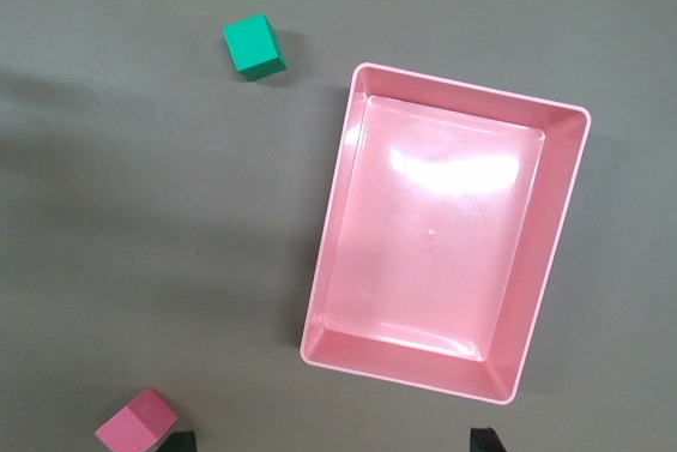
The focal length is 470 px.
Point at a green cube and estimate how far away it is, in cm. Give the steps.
Pixel: (254, 48)
Opposite edges: (231, 56), (275, 40)
Span in the image = √((275 - 231)² + (56 - 40)²) = 47 px
Real span ≈ 5.2 cm
Distance = focal length × real span / span in the image = 470 × 5.2 / 47 = 52.0 cm
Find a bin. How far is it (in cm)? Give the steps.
Pixel: (326, 253)
Opposite edges: (412, 385), (474, 85)
Span in the image = √((474 - 412)² + (385 - 85)²) = 306 px
Real span ≈ 32.5 cm
Distance = focal length × real span / span in the image = 470 × 32.5 / 306 = 49.9 cm
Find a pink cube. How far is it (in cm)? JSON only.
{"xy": [137, 426], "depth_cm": 58.2}
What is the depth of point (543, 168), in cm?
54.3
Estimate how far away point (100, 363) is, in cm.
63.4
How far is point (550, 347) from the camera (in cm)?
59.9
